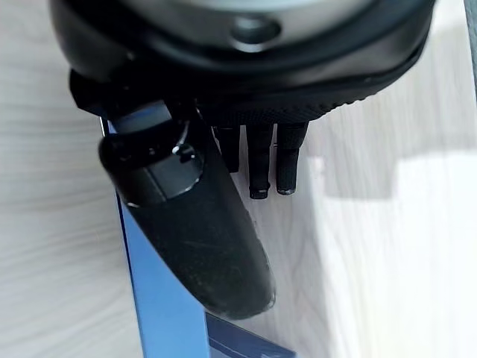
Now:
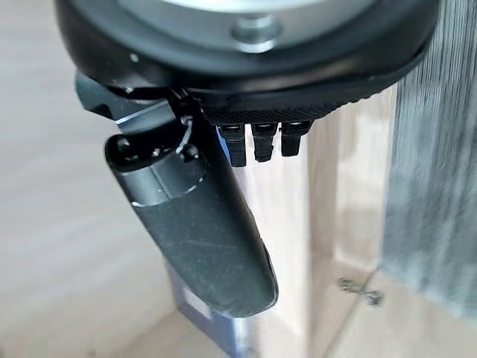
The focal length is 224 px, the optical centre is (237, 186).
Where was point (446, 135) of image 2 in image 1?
out of view
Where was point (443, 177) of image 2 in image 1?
out of view
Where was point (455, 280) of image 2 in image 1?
out of view
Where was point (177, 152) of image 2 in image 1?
moved
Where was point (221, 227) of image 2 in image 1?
on the gripper
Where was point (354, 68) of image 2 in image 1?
on the gripper
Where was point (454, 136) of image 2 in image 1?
out of view
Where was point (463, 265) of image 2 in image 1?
out of view
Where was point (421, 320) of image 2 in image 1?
out of view
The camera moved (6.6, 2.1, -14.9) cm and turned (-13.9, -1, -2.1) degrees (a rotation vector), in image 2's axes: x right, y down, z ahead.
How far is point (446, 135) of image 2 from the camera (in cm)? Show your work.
Match in image 1: out of view, so can't triangulate
Depth ≈ 43.9 cm
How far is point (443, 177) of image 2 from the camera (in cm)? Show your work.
Match in image 1: out of view, so can't triangulate
Depth ≈ 46.2 cm
